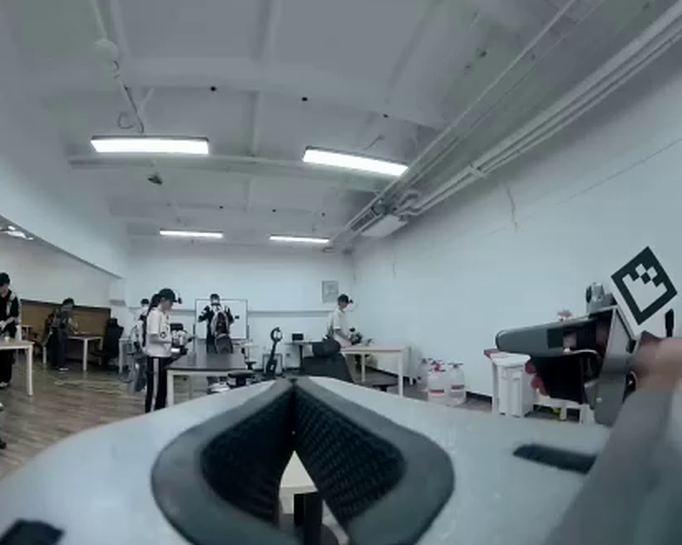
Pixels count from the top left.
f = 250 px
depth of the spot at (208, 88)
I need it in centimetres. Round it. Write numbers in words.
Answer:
Two hundred thirteen centimetres
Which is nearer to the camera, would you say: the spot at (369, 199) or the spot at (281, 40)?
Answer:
The spot at (281, 40)
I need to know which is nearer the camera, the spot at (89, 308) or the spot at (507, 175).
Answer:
The spot at (507, 175)
